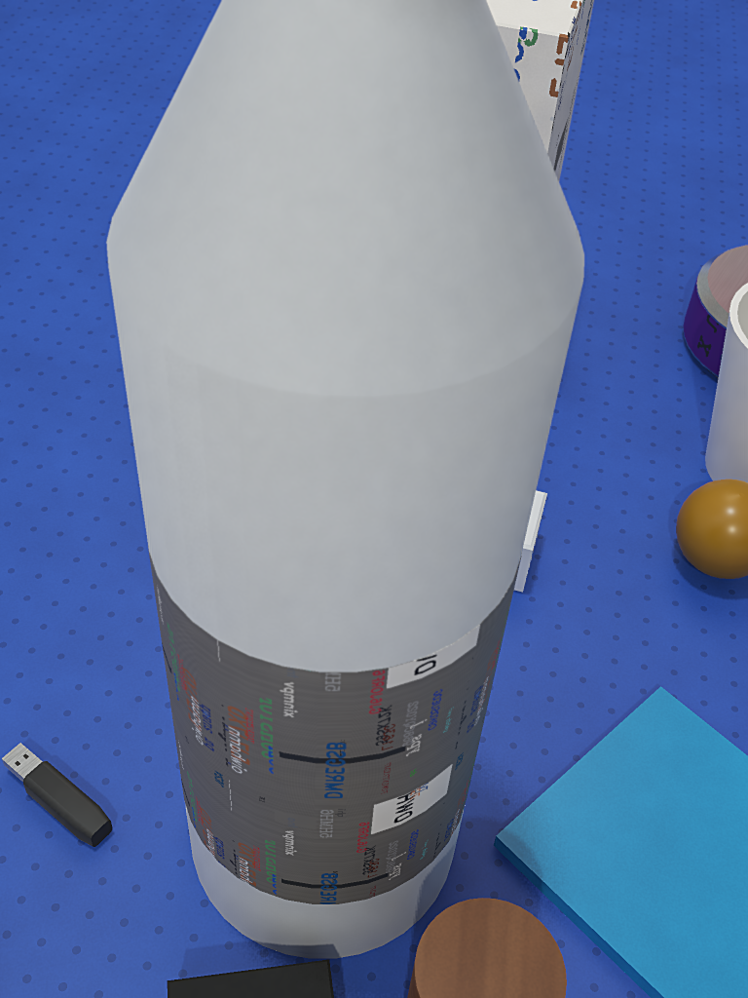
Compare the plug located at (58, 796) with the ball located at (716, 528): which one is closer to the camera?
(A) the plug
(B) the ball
A
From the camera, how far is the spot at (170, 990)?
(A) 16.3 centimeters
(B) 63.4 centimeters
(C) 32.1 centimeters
C
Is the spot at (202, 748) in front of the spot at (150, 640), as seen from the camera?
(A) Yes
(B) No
A
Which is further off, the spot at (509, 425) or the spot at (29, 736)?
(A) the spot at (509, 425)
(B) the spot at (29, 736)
B
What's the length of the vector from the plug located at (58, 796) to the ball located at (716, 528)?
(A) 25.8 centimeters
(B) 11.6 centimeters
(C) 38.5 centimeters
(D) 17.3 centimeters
A
